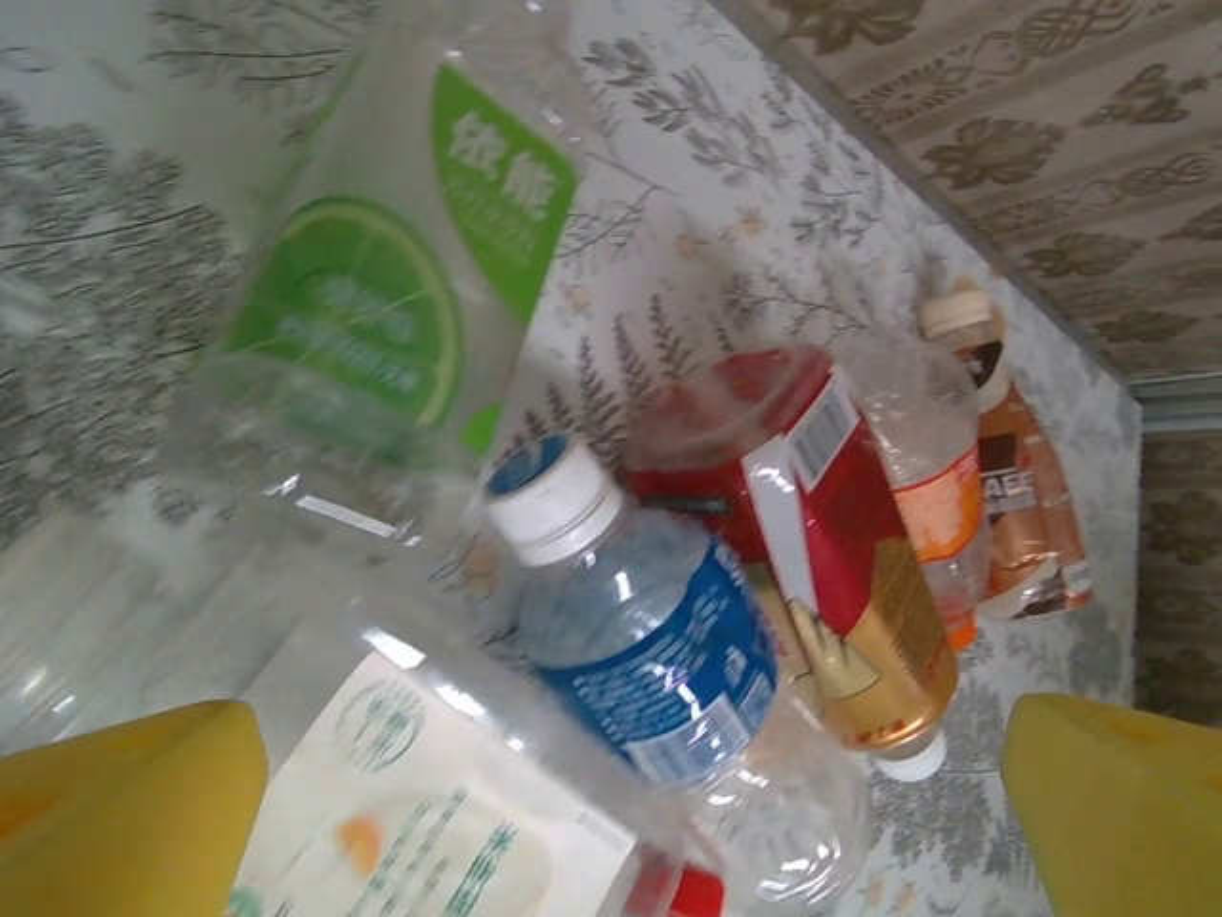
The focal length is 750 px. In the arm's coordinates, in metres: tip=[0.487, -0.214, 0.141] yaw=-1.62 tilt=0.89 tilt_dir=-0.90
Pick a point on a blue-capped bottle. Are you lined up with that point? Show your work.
Blue-capped bottle: pixel (642, 629)
Where the gripper would land, going straight down: (397, 664)
Gap right in the picture ≈ 0.060 m
Gap up in the picture ≈ 0.001 m
Picture right, in the arm's axes = (cos(yaw), sin(yaw)) = (cos(-1.62), sin(-1.62)) = (-0.049, -0.999)
Picture up, in the arm's axes = (-sin(yaw), cos(yaw)) = (0.999, -0.049)
Move = gap right × picture right + gap up × picture up = 0.060 × (-0.049, -0.999) + 0.001 × (0.999, -0.049) = (-0.002, -0.060) m
Target = tip + move = (0.487, -0.214) + (-0.002, -0.060) = (0.485, -0.274) m
Distance to move = √((-0.002)² + (-0.060)²) = 0.060 m
Lined up (within 0.02 m)? 0.060 ≥ 0.02, so no
